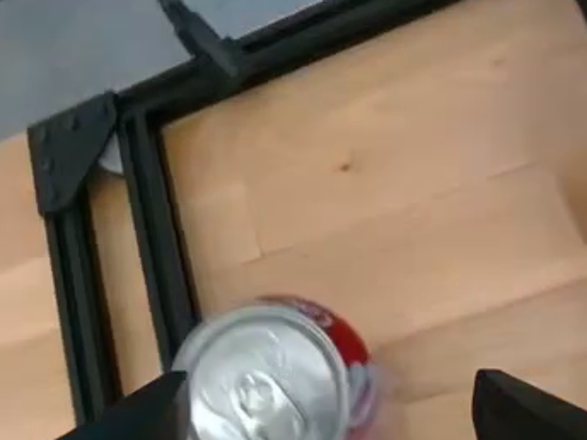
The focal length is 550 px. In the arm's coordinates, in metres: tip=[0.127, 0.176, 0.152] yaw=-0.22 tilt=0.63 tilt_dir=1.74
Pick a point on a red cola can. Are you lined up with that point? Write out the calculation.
Red cola can: pixel (272, 403)
Where the gripper would land if it went straight down: (360, 404)
Offset right in the image ≈ -0.026 m
Offset up in the image ≈ 0.000 m
Image right, in the arm's axes = (cos(yaw), sin(yaw)) = (cos(-0.22), sin(-0.22)) = (0.976, -0.218)
Image up, in the arm's axes = (-sin(yaw), cos(yaw)) = (0.218, 0.976)
Move = offset right × image right + offset up × image up = -0.026 × (0.976, -0.218) + 0.000 × (0.218, 0.976) = (-0.025, 0.006) m
Goal = tip + move = (0.127, 0.176) + (-0.025, 0.006) = (0.102, 0.182) m
Length of the move = √((-0.025)² + 0.006²) = 0.026 m
Lined up (within 0.02 m)? 0.026 ≥ 0.02, so no
